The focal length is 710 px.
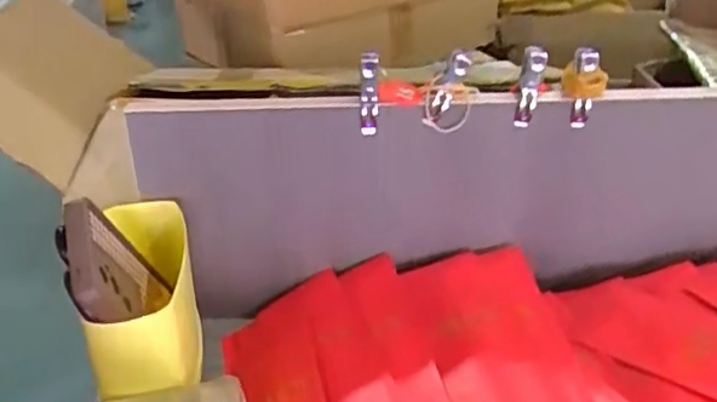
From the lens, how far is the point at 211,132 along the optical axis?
1.890ft

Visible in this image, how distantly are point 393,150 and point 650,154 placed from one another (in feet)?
0.69

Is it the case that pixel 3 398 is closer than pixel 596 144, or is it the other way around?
pixel 596 144

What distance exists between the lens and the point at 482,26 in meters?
1.17

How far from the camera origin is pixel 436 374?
0.47 m

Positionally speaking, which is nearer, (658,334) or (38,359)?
(658,334)

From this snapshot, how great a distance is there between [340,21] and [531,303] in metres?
0.55

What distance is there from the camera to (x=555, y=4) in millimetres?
1906

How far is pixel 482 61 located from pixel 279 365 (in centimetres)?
67.9

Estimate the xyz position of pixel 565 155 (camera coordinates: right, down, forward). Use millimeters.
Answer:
(165, -36, 568)

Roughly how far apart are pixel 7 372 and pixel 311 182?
4.665 feet

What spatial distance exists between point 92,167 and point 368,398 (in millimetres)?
407

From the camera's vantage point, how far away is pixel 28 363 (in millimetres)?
1702

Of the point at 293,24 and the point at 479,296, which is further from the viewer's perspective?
the point at 293,24

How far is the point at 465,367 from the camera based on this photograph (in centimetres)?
47.4

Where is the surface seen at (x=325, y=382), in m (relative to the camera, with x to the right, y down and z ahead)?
(-0.023, 0.127, 0.497)

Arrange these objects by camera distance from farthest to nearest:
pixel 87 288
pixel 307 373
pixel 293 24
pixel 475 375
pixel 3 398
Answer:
pixel 3 398
pixel 293 24
pixel 307 373
pixel 475 375
pixel 87 288

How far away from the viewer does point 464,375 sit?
1.535 ft

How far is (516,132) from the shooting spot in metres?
0.55

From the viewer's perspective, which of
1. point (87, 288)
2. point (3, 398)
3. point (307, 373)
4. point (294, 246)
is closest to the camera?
point (87, 288)

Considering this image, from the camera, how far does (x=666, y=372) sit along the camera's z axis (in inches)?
19.37

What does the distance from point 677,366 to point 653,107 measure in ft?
0.65

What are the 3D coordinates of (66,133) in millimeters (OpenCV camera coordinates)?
(-298, -68, 722)
